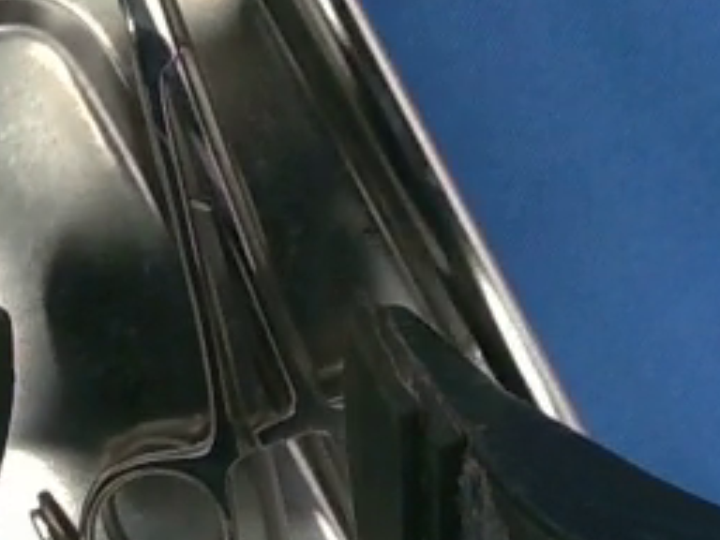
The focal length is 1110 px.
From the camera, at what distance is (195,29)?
0.16 metres

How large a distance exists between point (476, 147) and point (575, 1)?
26 mm

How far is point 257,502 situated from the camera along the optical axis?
7.03 inches

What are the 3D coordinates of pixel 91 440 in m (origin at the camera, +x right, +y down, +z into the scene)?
(-0.043, 0.027, 0.173)

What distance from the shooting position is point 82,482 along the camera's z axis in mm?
175

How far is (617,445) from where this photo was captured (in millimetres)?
182

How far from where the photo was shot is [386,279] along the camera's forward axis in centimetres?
17.3

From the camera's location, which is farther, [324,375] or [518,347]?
[324,375]

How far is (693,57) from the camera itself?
0.17m

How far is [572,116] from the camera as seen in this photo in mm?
170

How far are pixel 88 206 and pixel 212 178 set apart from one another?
0.064 feet

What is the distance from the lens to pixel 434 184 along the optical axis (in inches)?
5.90

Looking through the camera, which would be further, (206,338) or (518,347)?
(206,338)

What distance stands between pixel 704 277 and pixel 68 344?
9.9 centimetres

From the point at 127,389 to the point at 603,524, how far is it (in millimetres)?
111

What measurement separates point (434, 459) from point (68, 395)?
9.5 cm

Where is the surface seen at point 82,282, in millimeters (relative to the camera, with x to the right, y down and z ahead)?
(-43, 2, 168)

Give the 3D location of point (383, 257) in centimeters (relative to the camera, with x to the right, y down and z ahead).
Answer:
(0.3, -0.2, 17.2)

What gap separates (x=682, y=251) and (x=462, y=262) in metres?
0.04

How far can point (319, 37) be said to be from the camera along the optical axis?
0.15 m
